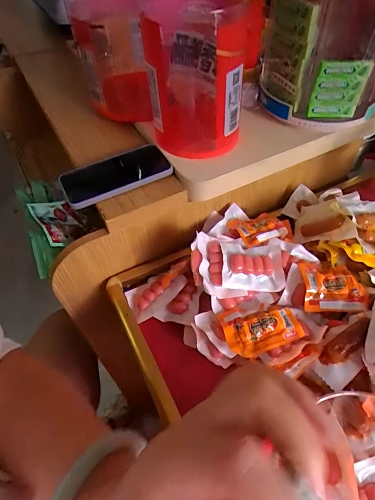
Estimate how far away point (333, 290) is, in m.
0.427
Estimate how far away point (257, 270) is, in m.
0.439
